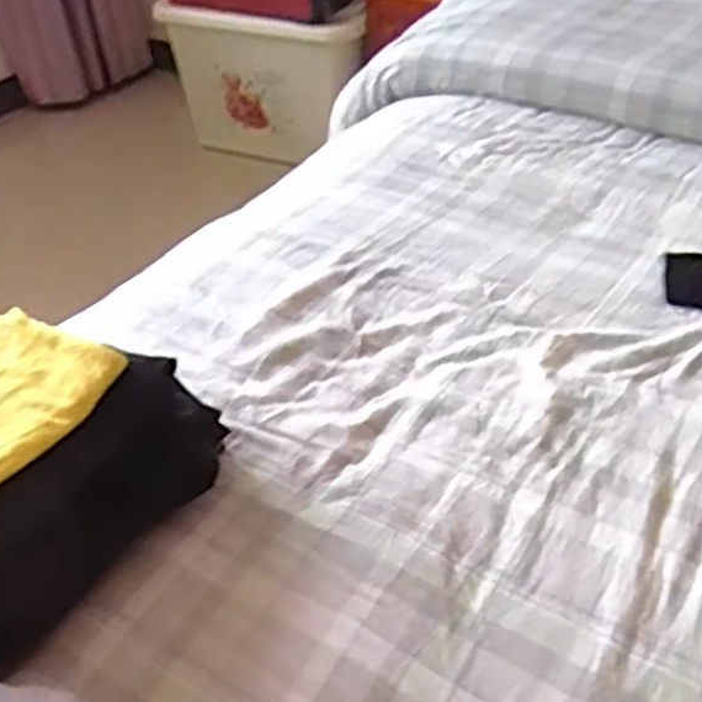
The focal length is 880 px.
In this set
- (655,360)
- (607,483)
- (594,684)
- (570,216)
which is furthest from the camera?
(570,216)

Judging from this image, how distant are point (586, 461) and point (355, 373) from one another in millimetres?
243

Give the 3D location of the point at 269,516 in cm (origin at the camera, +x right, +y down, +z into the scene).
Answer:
(-6.6, 13.5, 70.3)

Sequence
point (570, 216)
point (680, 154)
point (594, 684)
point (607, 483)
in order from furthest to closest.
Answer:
point (680, 154) → point (570, 216) → point (607, 483) → point (594, 684)

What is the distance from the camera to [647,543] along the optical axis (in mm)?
656

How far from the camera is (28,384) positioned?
0.679 metres

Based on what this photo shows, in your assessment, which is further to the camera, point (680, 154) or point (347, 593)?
point (680, 154)

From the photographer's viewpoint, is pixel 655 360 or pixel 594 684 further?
pixel 655 360

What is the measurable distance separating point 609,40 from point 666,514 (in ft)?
3.121

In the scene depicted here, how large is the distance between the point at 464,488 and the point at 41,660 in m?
0.350

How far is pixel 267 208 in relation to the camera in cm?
117.4

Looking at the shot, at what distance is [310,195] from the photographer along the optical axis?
117.6 centimetres

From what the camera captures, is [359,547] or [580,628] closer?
[580,628]

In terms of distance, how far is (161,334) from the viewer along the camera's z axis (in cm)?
92.1

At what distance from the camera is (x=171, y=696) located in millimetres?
581

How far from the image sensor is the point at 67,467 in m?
0.631

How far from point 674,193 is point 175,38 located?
1.914m

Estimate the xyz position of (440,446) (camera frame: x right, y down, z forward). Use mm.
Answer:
(77, 84, 759)

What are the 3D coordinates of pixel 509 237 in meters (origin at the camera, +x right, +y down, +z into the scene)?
(0.190, -0.133, 1.080)

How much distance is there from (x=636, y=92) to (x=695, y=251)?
364mm

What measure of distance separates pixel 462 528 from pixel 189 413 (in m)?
0.240

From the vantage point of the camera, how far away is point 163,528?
70.2cm

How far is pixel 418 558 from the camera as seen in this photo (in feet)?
2.141
